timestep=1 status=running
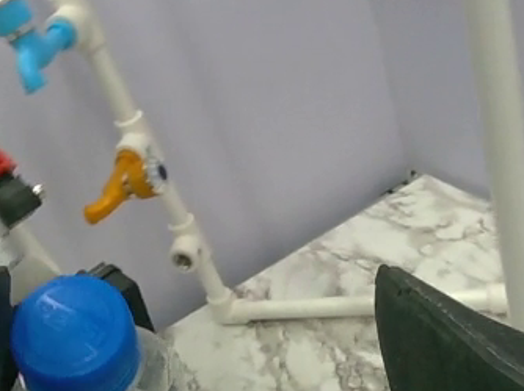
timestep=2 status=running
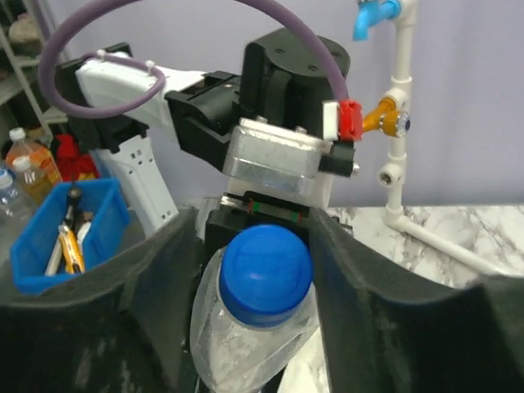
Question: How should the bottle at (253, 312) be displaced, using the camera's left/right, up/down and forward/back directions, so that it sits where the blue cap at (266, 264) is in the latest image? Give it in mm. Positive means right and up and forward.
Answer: 4, 13, 6

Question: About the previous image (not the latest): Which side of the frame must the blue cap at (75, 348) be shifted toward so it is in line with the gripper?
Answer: right

